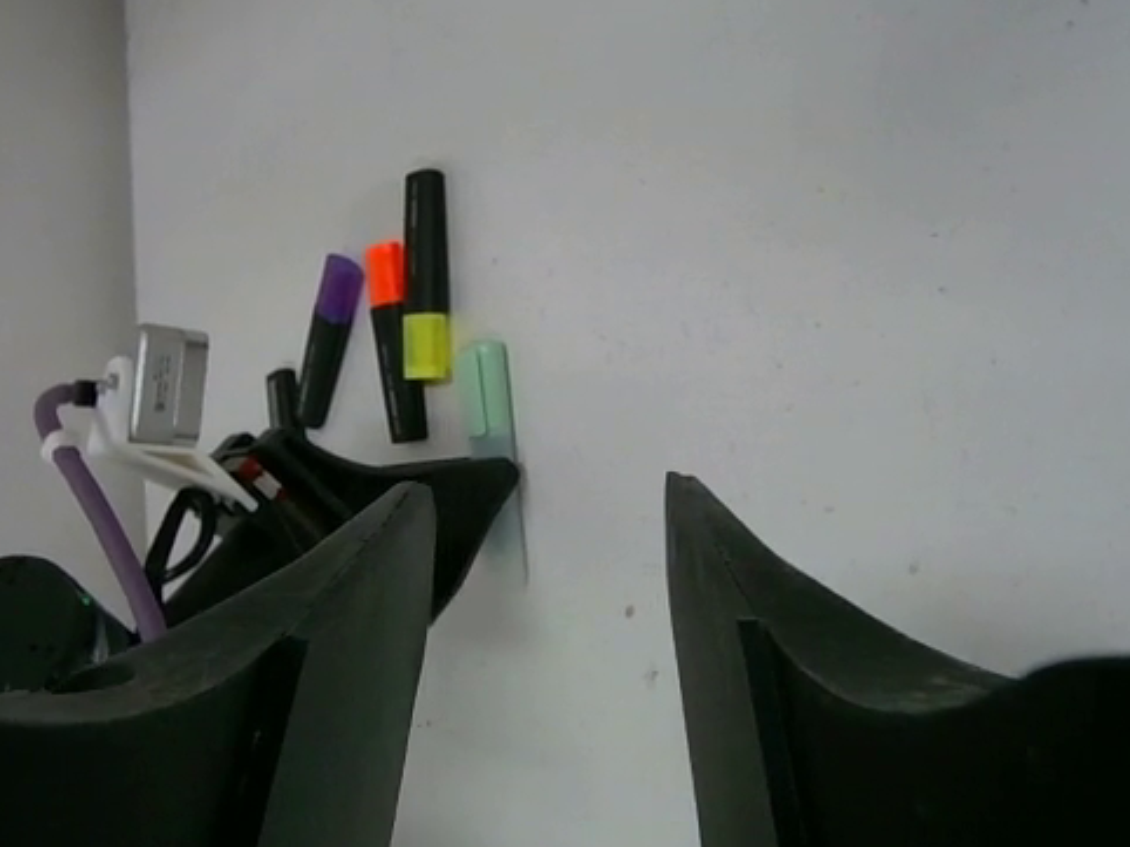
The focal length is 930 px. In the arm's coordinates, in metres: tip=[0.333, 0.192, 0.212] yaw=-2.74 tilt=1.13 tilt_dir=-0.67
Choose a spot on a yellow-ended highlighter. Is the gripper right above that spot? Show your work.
Yellow-ended highlighter: at (427, 266)
Going straight down, the gripper lands at: (1003, 455)
Error right in the picture: about -0.266 m
Error up in the picture: about 0.088 m
Picture right, in the arm's axes = (cos(yaw), sin(yaw)) = (cos(-2.74), sin(-2.74)) = (-0.920, -0.391)
Picture up, in the arm's axes = (-sin(yaw), cos(yaw)) = (0.391, -0.920)
Move = error right * picture right + error up * picture up = -0.266 * (-0.920, -0.391) + 0.088 * (0.391, -0.920) = (0.279, 0.023) m
Goal = tip + move = (0.333, 0.192) + (0.279, 0.023) = (0.612, 0.215) m
Distance to move = sqrt(0.279^2 + 0.023^2) = 0.280 m
Lined up (within 0.02 m)? 0.280 >= 0.02, so no
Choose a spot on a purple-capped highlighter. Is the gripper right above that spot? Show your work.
Purple-capped highlighter: at (338, 289)
Going straight down, the gripper lands at: (1003, 455)
Error right in the picture: about -0.348 m
Error up in the picture: about 0.085 m
Picture right, in the arm's axes = (cos(yaw), sin(yaw)) = (cos(-2.74), sin(-2.74)) = (-0.920, -0.391)
Picture up, in the arm's axes = (-sin(yaw), cos(yaw)) = (0.391, -0.920)
Move = error right * picture right + error up * picture up = -0.348 * (-0.920, -0.391) + 0.085 * (0.391, -0.920) = (0.353, 0.058) m
Goal = tip + move = (0.333, 0.192) + (0.353, 0.058) = (0.686, 0.250) m
Distance to move = sqrt(0.353^2 + 0.058^2) = 0.358 m
Lined up (within 0.02 m)? 0.358 >= 0.02, so no
